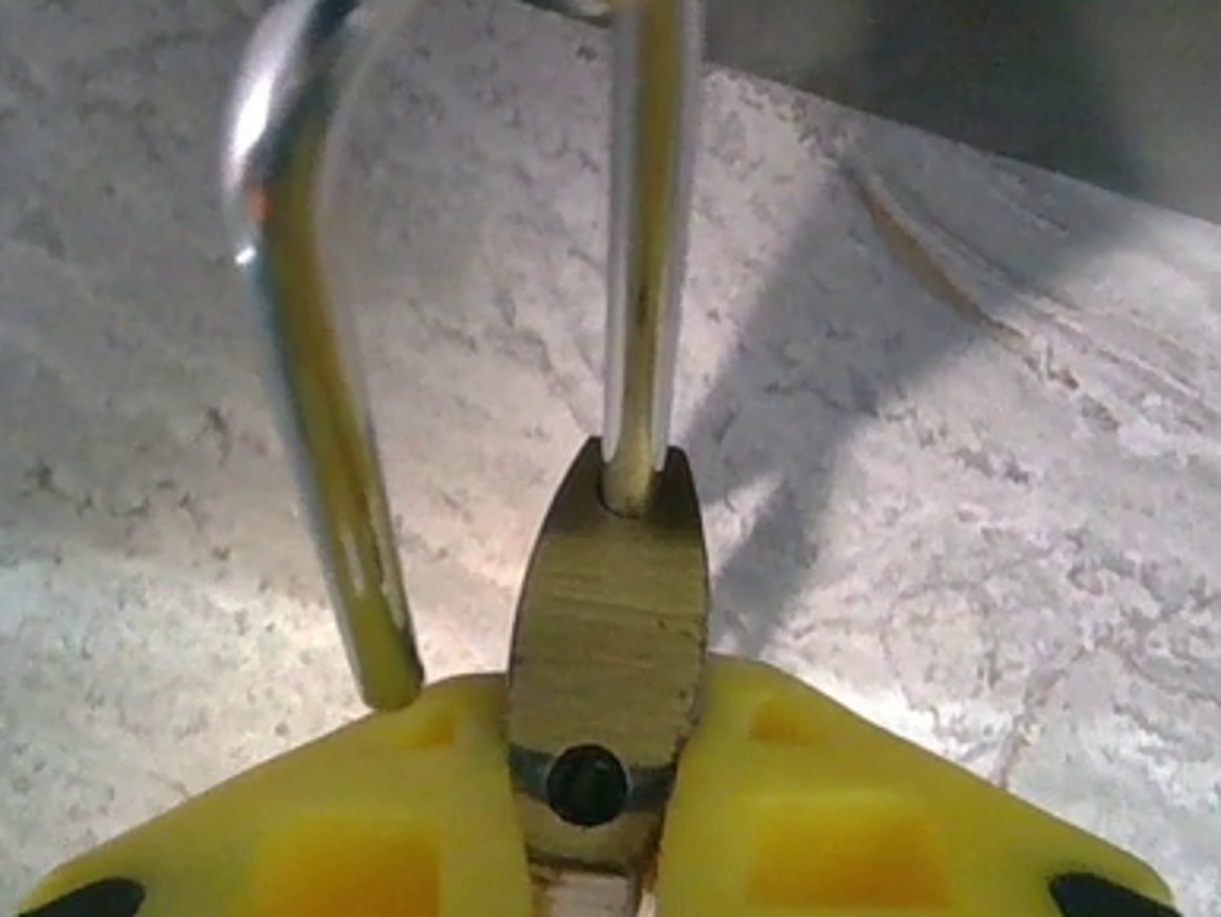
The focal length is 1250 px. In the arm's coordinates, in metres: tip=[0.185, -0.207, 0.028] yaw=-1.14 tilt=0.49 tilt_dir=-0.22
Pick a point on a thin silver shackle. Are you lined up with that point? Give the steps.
Thin silver shackle: pixel (298, 251)
Going straight down, the gripper lands at: (521, 665)
Gap right in the picture ≈ -0.023 m
Gap up in the picture ≈ 0.038 m
Picture right, in the arm's axes = (cos(yaw), sin(yaw)) = (cos(-1.14), sin(-1.14)) = (0.418, -0.909)
Picture up, in the arm's axes = (-sin(yaw), cos(yaw)) = (0.909, 0.418)
Move = gap right × picture right + gap up × picture up = -0.023 × (0.418, -0.909) + 0.038 × (0.909, 0.418) = (0.025, 0.037) m
Goal = tip + move = (0.185, -0.207) + (0.025, 0.037) = (0.210, -0.170) m
Length of the move = √(0.025² + 0.037²) = 0.045 m
Lined up (within 0.02 m)? 0.045 ≥ 0.02, so no
